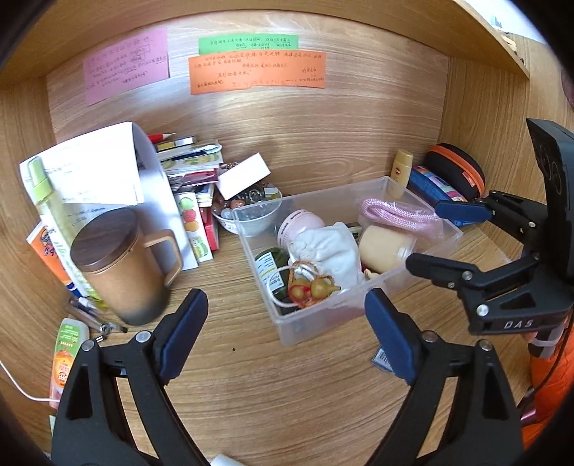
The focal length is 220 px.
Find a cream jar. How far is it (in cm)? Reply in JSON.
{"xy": [383, 247], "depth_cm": 24.0}
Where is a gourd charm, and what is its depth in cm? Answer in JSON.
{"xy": [315, 287], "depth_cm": 17.6}
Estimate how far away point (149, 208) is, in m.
0.21
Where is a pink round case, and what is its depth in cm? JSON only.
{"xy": [297, 222], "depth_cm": 26.2}
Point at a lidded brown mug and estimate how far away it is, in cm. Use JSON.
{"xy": [121, 265], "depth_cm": 16.1}
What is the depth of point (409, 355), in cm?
5.9
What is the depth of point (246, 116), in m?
0.30
